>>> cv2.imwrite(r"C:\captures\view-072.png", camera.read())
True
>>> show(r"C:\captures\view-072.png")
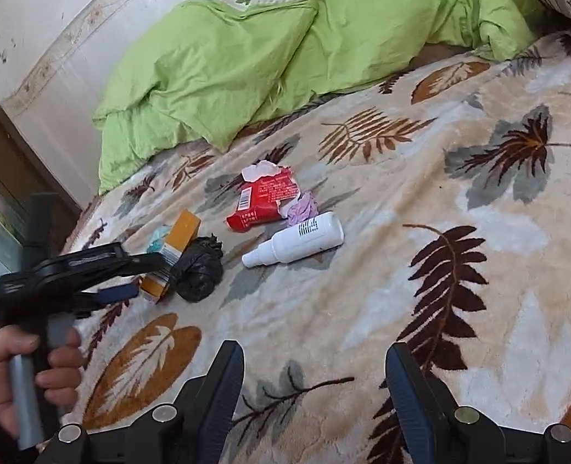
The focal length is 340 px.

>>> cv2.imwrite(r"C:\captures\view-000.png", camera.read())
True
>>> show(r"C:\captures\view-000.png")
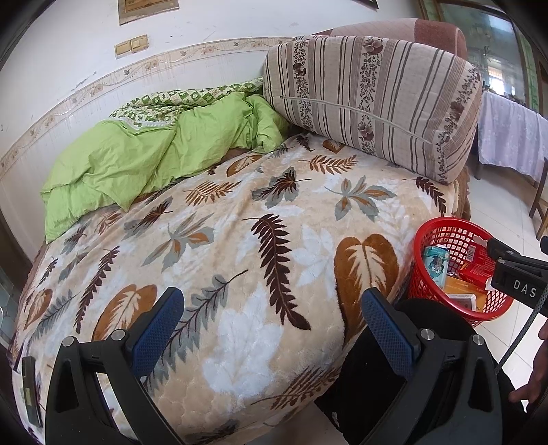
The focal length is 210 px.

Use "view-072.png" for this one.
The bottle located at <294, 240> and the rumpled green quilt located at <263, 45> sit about 0.463 m from each other.
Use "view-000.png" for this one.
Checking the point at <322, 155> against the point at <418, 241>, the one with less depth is the point at <418, 241>.
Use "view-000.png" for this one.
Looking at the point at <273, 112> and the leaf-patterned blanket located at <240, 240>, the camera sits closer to the leaf-patterned blanket located at <240, 240>.
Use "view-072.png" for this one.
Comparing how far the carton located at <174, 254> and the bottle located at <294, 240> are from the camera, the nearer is the bottle.
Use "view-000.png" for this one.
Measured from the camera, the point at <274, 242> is 0.325 m away.
